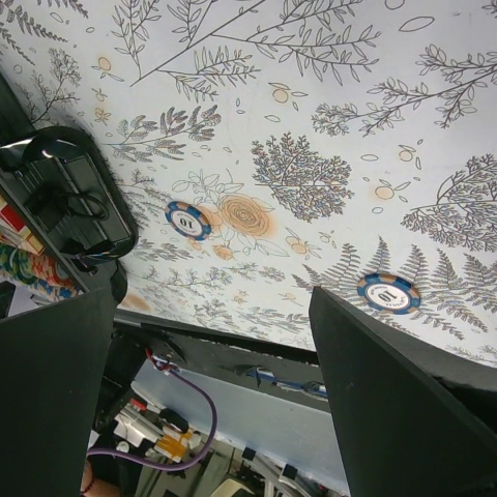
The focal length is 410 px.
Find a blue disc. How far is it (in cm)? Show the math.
Pixel: (386, 292)
Opposite edges: (359, 286), (420, 300)
Apparent span = sqrt((420 - 359)^2 + (300 - 286)^2) = 63 px
Physical span: about 3.8 cm
Depth = focal length * physical span / apparent span = 410 * 3.8 / 63 = 24.7 cm
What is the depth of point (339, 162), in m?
0.206
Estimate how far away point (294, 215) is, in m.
0.254
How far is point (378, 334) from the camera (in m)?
0.097
